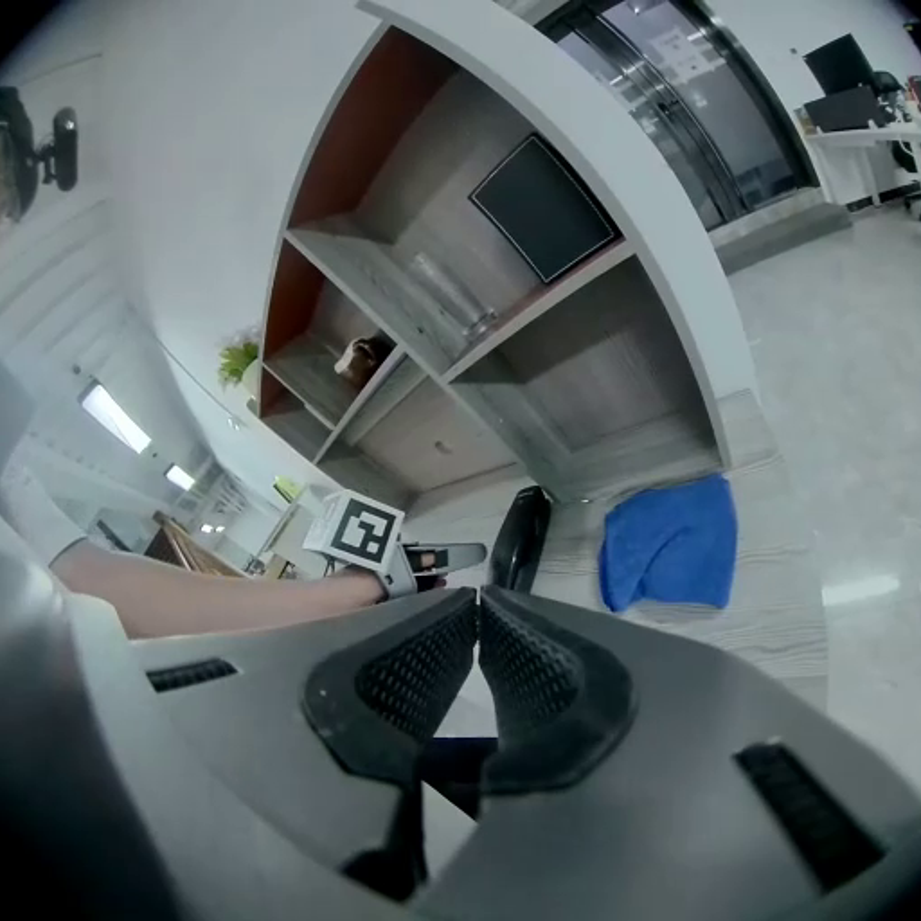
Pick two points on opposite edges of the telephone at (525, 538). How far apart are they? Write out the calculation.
True span ≈ 7.0 cm
Edges: (499, 531), (544, 543)
Span in pixels = √((544 - 499)² + (543 - 531)²) = 47 px
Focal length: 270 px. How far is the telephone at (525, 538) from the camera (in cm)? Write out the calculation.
Distance = focal length · true span / span in pixels = 270 · 7.0 / 47 = 40.2 cm
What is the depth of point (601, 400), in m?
0.422
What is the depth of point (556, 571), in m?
0.356
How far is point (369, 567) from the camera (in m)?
0.235
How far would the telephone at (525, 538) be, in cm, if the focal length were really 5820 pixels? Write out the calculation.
Distance = focal length · true span / span in pixels = 5820 · 7.0 / 47 = 866.8 cm
